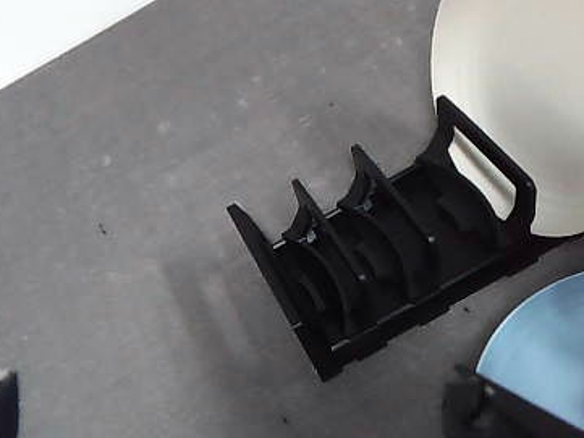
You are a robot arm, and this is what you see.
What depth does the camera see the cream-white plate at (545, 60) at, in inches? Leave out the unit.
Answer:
19.7
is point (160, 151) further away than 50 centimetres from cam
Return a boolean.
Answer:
True
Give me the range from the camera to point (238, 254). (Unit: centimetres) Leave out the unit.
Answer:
60.5
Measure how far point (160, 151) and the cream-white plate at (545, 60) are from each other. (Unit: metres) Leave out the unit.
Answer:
0.356
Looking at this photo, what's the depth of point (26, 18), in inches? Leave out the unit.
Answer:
31.2
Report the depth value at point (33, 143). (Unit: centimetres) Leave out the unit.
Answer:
76.2
